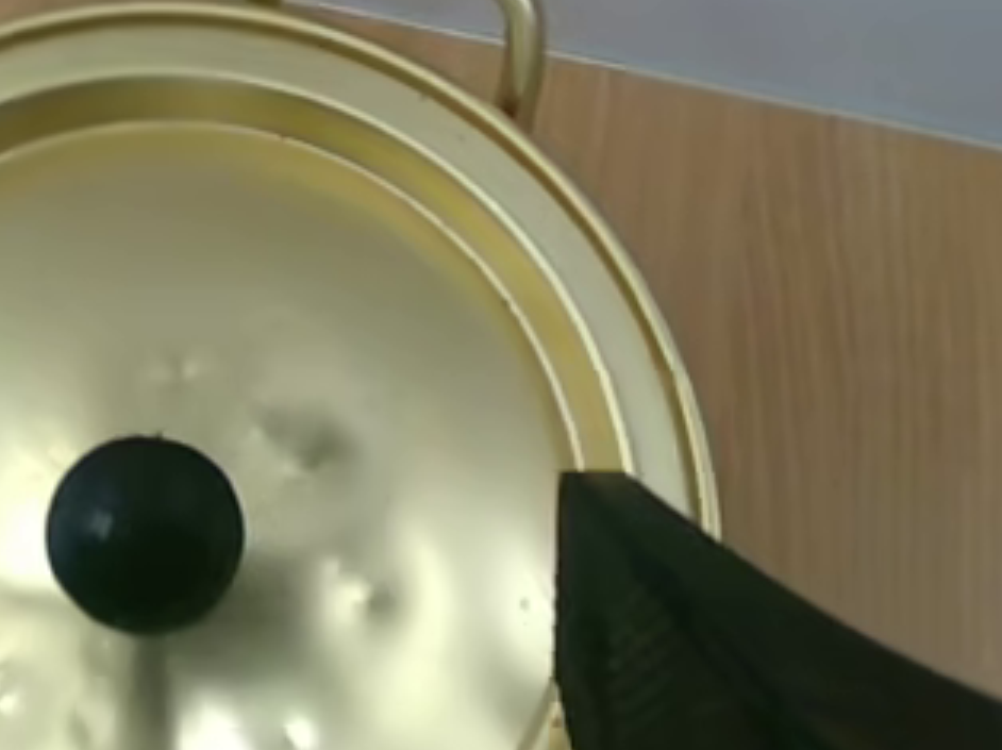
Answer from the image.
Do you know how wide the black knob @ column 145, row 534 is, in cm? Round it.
3

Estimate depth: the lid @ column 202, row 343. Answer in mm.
194

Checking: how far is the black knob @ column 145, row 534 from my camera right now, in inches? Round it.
7

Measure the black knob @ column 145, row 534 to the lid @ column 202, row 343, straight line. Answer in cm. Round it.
4

